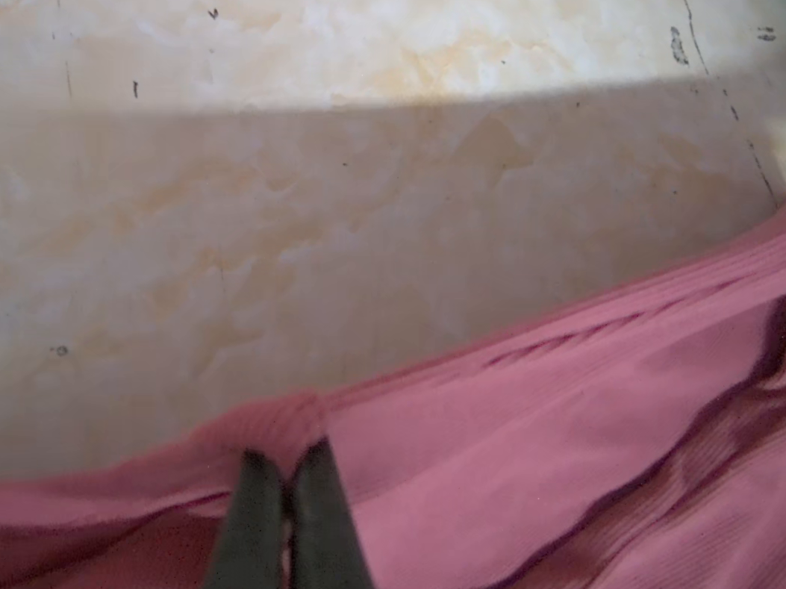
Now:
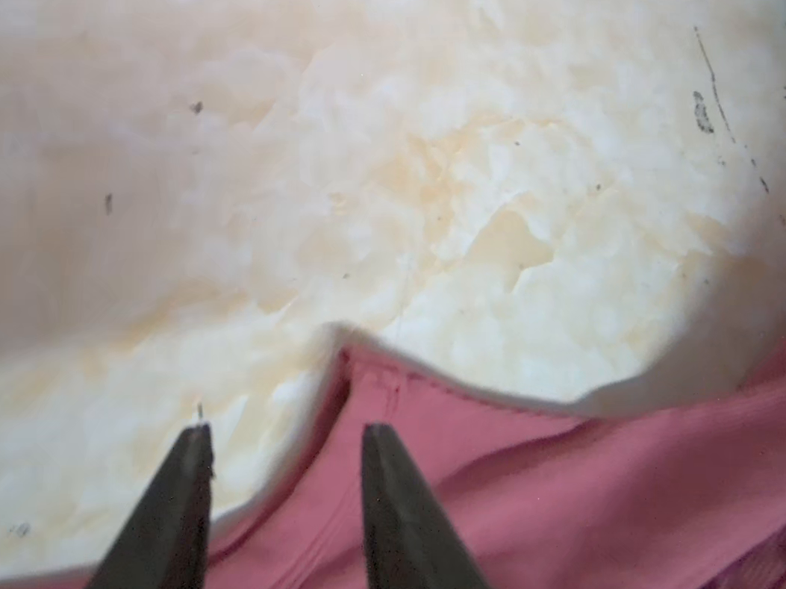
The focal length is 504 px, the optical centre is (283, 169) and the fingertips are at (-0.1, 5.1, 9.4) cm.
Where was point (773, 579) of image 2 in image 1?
[723, 458]
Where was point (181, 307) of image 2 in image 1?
[198, 179]
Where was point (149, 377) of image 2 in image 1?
[171, 235]
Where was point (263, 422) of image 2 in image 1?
[270, 280]
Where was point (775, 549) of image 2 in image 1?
[728, 434]
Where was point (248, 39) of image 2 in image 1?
out of view
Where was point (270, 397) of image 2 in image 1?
[276, 259]
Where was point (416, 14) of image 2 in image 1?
out of view
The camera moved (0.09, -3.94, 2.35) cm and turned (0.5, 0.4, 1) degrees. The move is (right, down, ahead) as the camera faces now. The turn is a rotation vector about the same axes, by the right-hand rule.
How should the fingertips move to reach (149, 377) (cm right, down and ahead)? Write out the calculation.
In image 1: (171, 235)
Lens distortion: small
With the camera's turn undone = (171, 235) rotated by (-0.5, -0.4, -1) degrees = (168, 242)
Parallax in y = 242 − 377 = -135 px
Pixels from centre = 242 − 169 = 73 px
Depth = (focal length × move down − pixels from centre × move ahead) / parallax = (504 × (-3.94) − 73 × 2.35) / (-135) = (-1985.76 − 171.55) / (-135) = -2157.31 / (-135) = 16.0 cm
Right of the camera ≈ -4.3 cm
Down from the camera ≈ 6.2 cm
From the fingertips = (right, down, depth) − fingertips = (-4.3, 6.2, 16.0) − (-0.1, 5.1, 9.4) = (-4.2, 1.1, 6.6) cm
Between the fingers? no
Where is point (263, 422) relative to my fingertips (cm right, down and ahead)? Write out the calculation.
In image 1: (270, 280)
Lens distortion: small
With the camera's turn undone = (270, 280) rotated by (-0.5, -0.4, -1) degrees = (268, 285)
Parallax in y = 285 − 422 = -137 px
Pixels from centre = 285 − 169 = 116 px
Depth = (focal length × move down − pixels from centre × move ahead) / parallax = (504 × (-3.94) − 116 × 2.35) / (-137) = (-1985.76 − 272.6) / (-137) = -2258.36 / (-137) = 16.5 cm
Right of the camera ≈ -0.7 cm
Down from the camera ≈ 7.8 cm
From the fingertips = (right, down, depth) − fingertips = (-0.7, 7.8, 16.5) − (-0.1, 5.1, 9.4) = (-0.6, 2.7, 7.1) cm
Between the fingers? no
